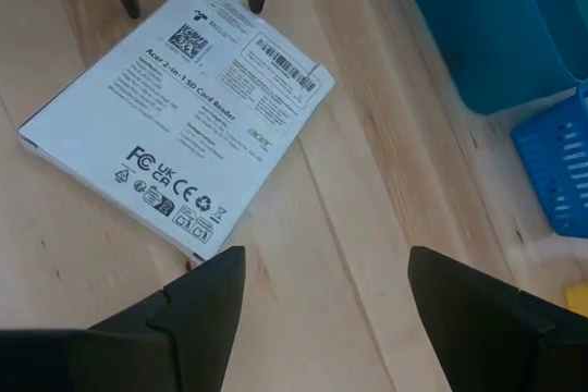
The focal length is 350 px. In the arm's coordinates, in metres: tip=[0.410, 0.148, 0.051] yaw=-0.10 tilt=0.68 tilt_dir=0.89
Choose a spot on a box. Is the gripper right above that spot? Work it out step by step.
Box: pixel (171, 125)
Going straight down, the gripper lands at: (262, 261)
Offset right in the image ≈ -0.047 m
Offset up in the image ≈ 0.054 m
Image right, in the arm's axes = (cos(yaw), sin(yaw)) = (cos(-0.10), sin(-0.10)) = (0.995, -0.100)
Image up, in the arm's axes = (-sin(yaw), cos(yaw)) = (0.100, 0.995)
Move = offset right * image right + offset up * image up = -0.047 * (0.995, -0.100) + 0.054 * (0.100, 0.995) = (-0.041, 0.058) m
Target = tip + move = (0.410, 0.148) + (-0.041, 0.058) = (0.369, 0.206) m
Length of the move = sqrt((-0.041)^2 + 0.058^2) = 0.071 m
Lined up (within 0.02 m)? 0.071 >= 0.02, so no
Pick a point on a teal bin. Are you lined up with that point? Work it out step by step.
Teal bin: pixel (525, 48)
Going straight down, the gripper lands at: (262, 261)
Offset right in the image ≈ 0.157 m
Offset up in the image ≈ 0.131 m
Image right, in the arm's axes = (cos(yaw), sin(yaw)) = (cos(-0.10), sin(-0.10)) = (0.995, -0.100)
Image up, in the arm's axes = (-sin(yaw), cos(yaw)) = (0.100, 0.995)
Move = offset right * image right + offset up * image up = 0.157 * (0.995, -0.100) + 0.131 * (0.100, 0.995) = (0.169, 0.115) m
Target = tip + move = (0.410, 0.148) + (0.169, 0.115) = (0.579, 0.263) m
Length of the move = sqrt(0.169^2 + 0.115^2) = 0.204 m
Lined up (within 0.02 m)? 0.204 >= 0.02, so no
